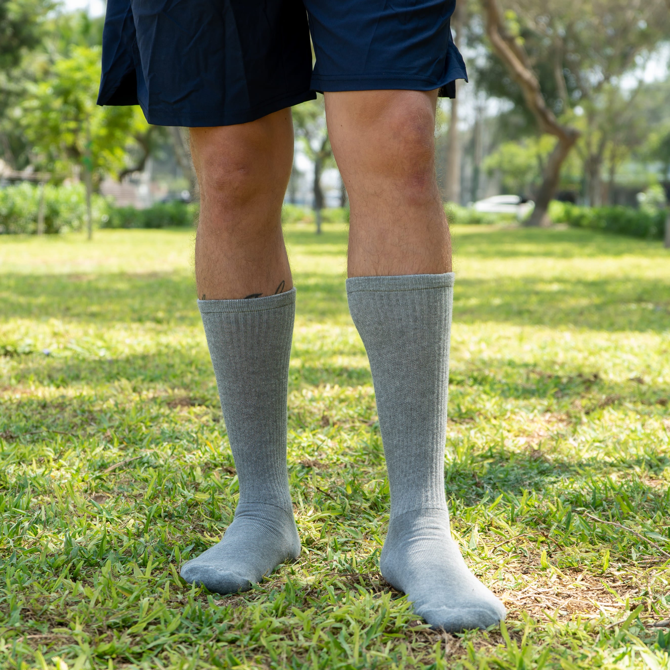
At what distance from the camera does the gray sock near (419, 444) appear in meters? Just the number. 1.29
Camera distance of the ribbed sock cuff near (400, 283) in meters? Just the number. 1.27
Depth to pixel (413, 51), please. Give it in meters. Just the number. 1.23
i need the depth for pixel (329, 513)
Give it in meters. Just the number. 1.57
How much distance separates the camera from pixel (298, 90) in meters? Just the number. 1.35
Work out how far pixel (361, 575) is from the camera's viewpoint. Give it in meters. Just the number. 1.36
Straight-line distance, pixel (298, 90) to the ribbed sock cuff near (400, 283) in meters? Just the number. 0.28
